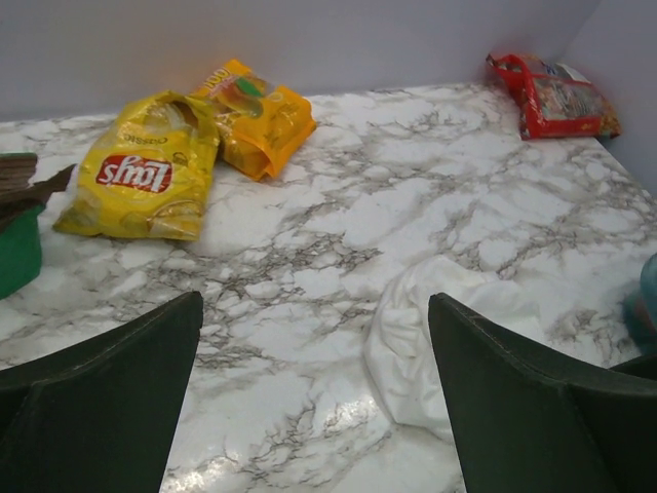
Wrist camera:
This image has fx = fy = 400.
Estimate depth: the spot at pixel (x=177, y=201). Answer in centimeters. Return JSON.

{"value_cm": 47}

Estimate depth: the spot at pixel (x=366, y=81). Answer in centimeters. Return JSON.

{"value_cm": 72}

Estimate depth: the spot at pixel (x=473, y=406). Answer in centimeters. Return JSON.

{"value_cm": 11}

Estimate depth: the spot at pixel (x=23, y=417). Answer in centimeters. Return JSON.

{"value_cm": 6}

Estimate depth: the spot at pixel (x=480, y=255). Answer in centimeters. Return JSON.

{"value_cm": 56}

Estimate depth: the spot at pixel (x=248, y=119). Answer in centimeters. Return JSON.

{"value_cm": 52}

